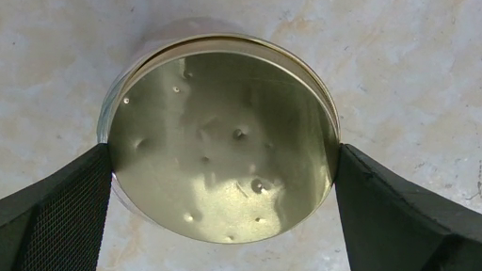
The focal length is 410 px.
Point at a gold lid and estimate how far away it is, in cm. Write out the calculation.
Location: (222, 137)
Edges: (108, 139), (338, 139)
Apparent size = 338 − 108 = 230 px
True size ≈ 7.7 cm
Distance from the camera = focal length × true size ÷ apparent size = 410 × 7.7 ÷ 230 = 13.7 cm
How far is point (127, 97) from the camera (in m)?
0.131
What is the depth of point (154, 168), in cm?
14.1
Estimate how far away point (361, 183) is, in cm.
11.8
